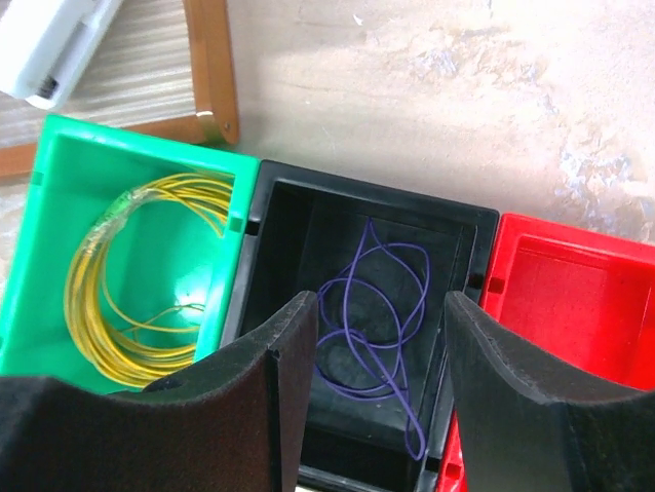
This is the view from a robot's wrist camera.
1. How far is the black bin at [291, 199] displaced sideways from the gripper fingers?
Left 5.0 cm.
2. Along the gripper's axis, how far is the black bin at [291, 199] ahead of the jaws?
~9.6 cm.
